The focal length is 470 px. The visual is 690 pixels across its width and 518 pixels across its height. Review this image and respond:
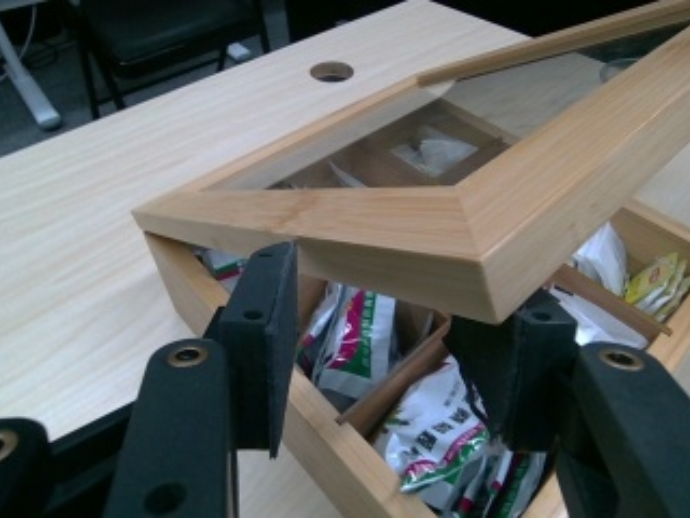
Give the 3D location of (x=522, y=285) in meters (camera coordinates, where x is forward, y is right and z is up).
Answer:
(0.081, 0.031, -0.005)

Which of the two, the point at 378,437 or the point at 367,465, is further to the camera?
the point at 378,437

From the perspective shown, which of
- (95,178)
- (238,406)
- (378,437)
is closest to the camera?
(238,406)

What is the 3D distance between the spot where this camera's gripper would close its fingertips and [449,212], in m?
0.029

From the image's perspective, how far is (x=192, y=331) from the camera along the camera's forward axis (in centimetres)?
29.6

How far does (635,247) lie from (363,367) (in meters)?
0.181

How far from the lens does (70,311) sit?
30.3 centimetres

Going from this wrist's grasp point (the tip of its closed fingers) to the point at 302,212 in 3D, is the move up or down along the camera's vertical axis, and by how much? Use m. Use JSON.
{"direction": "up", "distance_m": 0.020}

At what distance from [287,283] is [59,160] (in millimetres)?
415

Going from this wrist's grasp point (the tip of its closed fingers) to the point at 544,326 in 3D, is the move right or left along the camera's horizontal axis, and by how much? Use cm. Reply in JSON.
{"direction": "right", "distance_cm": 2.3}

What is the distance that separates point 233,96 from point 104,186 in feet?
0.564

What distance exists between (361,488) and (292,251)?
0.115 metres

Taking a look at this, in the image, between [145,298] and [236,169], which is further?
[145,298]

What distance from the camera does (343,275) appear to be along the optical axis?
0.107 metres

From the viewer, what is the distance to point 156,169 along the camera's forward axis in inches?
15.91

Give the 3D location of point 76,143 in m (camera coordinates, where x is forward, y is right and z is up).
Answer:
(0.428, -0.251, 0.108)

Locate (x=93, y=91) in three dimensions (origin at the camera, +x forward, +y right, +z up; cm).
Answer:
(122.7, -67.2, 44.7)

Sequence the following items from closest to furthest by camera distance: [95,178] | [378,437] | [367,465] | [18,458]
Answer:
[18,458] → [367,465] → [378,437] → [95,178]

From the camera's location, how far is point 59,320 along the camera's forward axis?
11.77 inches

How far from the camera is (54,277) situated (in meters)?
0.323

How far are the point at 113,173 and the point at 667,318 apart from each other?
41.1 centimetres

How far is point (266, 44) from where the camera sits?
1244 mm

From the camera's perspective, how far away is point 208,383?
0.063 meters

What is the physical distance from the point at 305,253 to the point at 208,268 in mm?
129

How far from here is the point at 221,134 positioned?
1.445ft

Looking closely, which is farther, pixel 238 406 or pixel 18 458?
pixel 238 406

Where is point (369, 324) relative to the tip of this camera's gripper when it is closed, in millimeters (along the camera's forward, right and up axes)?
(116, 3, -26)
